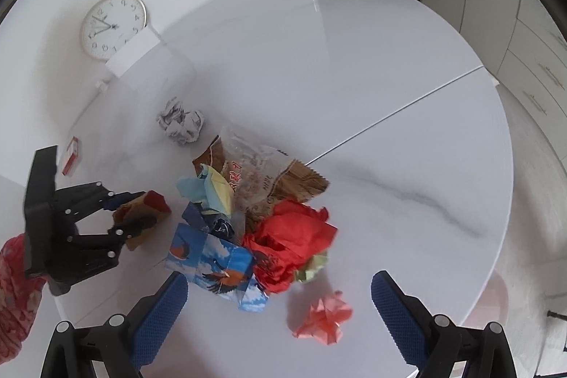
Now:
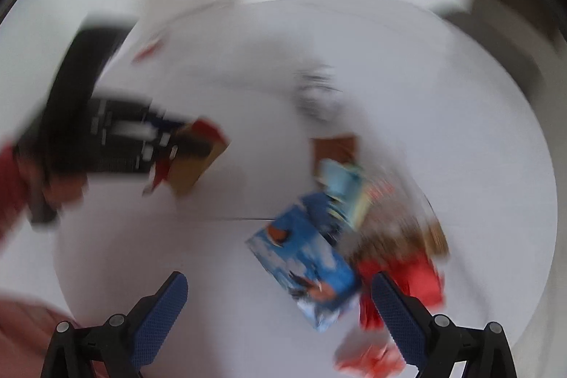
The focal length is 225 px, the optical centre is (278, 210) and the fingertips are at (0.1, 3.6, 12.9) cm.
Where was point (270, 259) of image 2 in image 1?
[186, 272]
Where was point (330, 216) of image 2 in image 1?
[207, 216]
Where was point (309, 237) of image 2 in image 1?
[202, 240]
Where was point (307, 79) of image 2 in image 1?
[167, 118]
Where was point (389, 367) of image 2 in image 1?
[336, 318]
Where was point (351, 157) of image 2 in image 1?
[214, 158]
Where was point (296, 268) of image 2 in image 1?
[205, 269]
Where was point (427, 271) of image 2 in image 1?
[300, 213]
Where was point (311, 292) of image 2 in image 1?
[223, 282]
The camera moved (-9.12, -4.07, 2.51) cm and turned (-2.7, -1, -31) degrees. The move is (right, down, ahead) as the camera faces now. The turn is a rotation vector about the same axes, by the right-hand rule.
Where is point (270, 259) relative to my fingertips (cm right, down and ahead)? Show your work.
Match in image 1: (186, 272)
Lens distortion: too large to triangulate
Depth by eye ≈ 16.9 cm
Right of the camera = (x − centre x) × depth ÷ focal length = (270 − 278) × 16.9 ÷ 225 = -0.6 cm
Down from the camera = (y − centre y) × depth ÷ focal length = (259 − 210) × 16.9 ÷ 225 = 3.7 cm
Offset = (right, down, depth) − fingertips = (-0.6, 3.7, 16.9) − (0.1, 3.6, 12.9) = (-0.7, 0.1, 4.0) cm
Would closing now pinch that exact spot? no
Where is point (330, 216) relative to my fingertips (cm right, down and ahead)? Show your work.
Match in image 1: (207, 216)
Lens distortion: small
With the camera's turn undone = (207, 216) rotated by (2.7, 1, 31) degrees = (221, 170)
Shift in x = 221 − 330 = -109 px
Pixels from centre = 221 − 278 = -57 px
Depth = (focal length × move right − pixels from centre × move ahead) ÷ shift = (225 × (-9.12) − (-57) × 2.51) ÷ (-109) = (-2052 − (-143.07)) ÷ (-109) = -1908.93 ÷ (-109) = 17.5 cm
Right of the camera = (x − centre x) × depth ÷ focal length = (330 − 278) × 17.5 ÷ 225 = 4.0 cm
Down from the camera = (y − centre y) × depth ÷ focal length = (216 − 210) × 17.5 ÷ 225 = 0.5 cm
Offset = (right, down, depth) − fingertips = (4.0, 0.5, 17.5) − (0.1, 3.6, 12.9) = (3.9, -3.1, 4.6) cm
Would closing now pinch that exact spot? no
